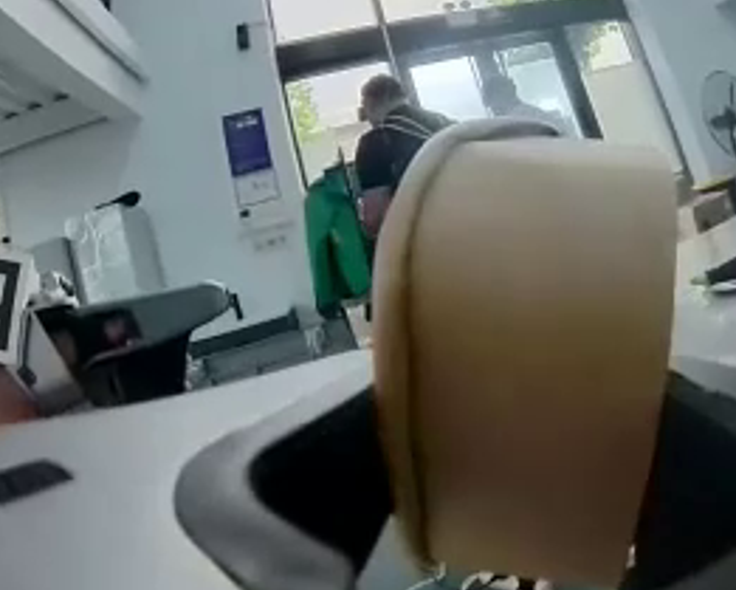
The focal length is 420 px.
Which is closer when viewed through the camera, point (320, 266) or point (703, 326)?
point (703, 326)

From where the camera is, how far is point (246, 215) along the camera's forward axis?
2.97 metres

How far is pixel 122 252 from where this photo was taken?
2.64 meters

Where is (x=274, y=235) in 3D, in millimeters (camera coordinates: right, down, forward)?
(-628, -377, 2987)

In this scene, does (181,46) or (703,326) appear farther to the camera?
(181,46)

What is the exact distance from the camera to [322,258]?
2201 millimetres

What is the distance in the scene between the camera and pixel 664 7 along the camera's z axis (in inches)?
108.69

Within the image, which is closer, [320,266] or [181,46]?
[320,266]

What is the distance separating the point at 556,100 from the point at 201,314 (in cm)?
371.8

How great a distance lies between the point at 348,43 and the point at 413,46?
53.3 centimetres

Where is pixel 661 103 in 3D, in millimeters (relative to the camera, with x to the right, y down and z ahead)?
(2774, -1725, 3141)

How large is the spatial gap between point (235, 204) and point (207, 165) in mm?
340

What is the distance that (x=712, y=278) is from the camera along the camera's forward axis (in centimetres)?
49.6

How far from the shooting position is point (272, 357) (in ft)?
8.58

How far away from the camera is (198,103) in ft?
9.49

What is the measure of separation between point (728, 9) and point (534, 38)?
8.095 ft

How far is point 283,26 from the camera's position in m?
3.10
